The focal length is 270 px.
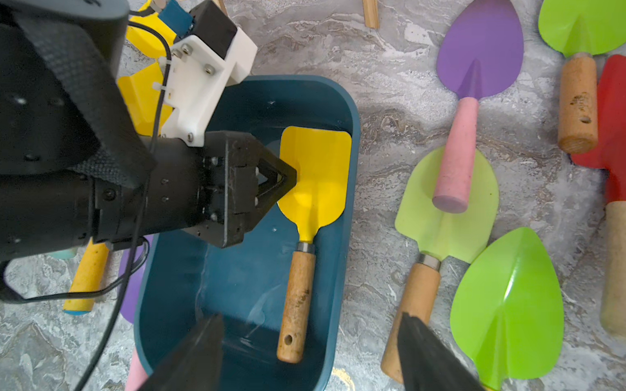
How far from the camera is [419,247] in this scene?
24.0 cm

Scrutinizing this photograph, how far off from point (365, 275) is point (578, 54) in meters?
0.258

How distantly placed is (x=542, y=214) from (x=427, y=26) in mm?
204

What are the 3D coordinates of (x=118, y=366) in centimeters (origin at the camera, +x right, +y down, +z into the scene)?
(-20.3, 16.5, 29.7)

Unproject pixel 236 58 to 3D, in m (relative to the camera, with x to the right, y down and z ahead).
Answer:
(-0.053, -0.088, 0.182)

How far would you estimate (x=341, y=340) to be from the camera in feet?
0.815

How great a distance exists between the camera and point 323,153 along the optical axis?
25.9 cm

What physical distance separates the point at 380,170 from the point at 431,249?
0.080m

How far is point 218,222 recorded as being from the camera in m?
0.168

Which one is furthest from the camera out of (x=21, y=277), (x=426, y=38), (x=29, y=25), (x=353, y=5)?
(x=21, y=277)

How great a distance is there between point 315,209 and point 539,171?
0.197 meters

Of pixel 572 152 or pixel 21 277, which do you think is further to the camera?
pixel 21 277

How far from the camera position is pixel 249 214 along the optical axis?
7.05 inches

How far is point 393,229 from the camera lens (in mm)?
256

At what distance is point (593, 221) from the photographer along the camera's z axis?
219 millimetres

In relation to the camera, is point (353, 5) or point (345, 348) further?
point (353, 5)

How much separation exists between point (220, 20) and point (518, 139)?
26.2 centimetres

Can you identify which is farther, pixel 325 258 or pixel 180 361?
pixel 325 258

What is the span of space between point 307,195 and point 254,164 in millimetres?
96

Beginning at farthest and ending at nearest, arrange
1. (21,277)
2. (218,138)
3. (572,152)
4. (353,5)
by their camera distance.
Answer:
(21,277), (353,5), (572,152), (218,138)

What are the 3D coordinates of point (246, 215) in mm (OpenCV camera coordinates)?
(-42, 11, 173)

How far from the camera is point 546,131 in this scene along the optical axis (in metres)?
0.239

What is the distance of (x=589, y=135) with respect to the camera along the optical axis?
0.651 ft
